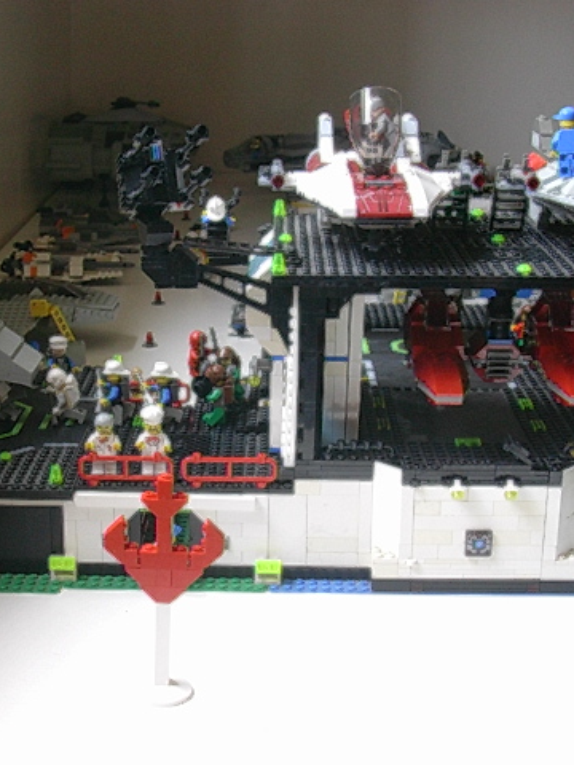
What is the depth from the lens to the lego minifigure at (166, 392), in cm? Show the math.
Opposite edges: (165, 362), (165, 420)
Physical span across the view ≈ 4.1 cm
Span in the image = 420 − 362 = 58 px
Focal length ≈ 1320 px
Depth = focal length × physical span / span in the image = 1320 × 4.1 / 58 = 93.3 cm
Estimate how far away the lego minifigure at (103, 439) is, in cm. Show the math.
Opposite edges: (103, 411), (103, 474)
Physical span across the view ≈ 4.0 cm
Span in the image = 474 − 411 = 63 px
Depth = focal length × physical span / span in the image = 1320 × 4.0 / 63 = 83.8 cm
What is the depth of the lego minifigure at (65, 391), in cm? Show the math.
Opposite edges: (59, 367), (69, 420)
Physical span across the view ≈ 3.8 cm
Span in the image = √((69 − 59)² + (420 − 367)²) = 54 px
Depth = focal length × physical span / span in the image = 1320 × 3.8 / 54 = 92.9 cm
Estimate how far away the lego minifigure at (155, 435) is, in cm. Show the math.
Opposite edges: (144, 405), (160, 473)
Physical span across the view ≈ 4.4 cm
Span in the image = √((160 − 144)² + (473 − 405)²) = 70 px
Depth = focal length × physical span / span in the image = 1320 × 4.4 / 70 = 83.0 cm
